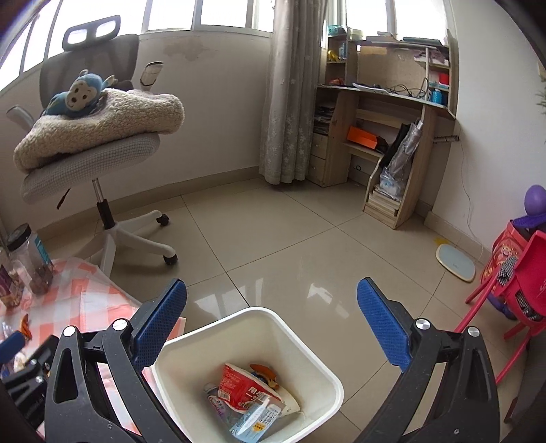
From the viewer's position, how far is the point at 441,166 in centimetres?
94.0

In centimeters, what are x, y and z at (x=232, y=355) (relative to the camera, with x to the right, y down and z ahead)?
(-7.7, 25.5, 34.1)

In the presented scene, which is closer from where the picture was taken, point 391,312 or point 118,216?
point 391,312

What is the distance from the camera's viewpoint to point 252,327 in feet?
1.080

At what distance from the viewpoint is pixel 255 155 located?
57.15 inches

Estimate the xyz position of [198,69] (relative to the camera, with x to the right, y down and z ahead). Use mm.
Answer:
(-437, -903, 939)

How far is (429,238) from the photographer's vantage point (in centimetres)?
96.6

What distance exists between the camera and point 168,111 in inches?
18.29

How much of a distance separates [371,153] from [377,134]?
8.38 inches

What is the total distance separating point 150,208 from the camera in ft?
3.631

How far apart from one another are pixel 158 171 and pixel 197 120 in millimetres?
394

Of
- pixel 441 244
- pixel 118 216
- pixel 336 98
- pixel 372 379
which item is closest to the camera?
pixel 372 379

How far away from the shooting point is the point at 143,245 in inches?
26.93

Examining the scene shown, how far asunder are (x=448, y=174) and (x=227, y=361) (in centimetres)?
132.9

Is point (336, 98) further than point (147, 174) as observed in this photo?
Yes

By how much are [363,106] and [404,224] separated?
0.873m

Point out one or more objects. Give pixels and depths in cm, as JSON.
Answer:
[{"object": "white trash bin", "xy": [300, 344], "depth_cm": 27.2}, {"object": "red wrapper", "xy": [239, 385], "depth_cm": 33.3}, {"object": "wooden shelf desk", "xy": [386, 136], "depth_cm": 119.2}]

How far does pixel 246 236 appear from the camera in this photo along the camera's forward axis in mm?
938
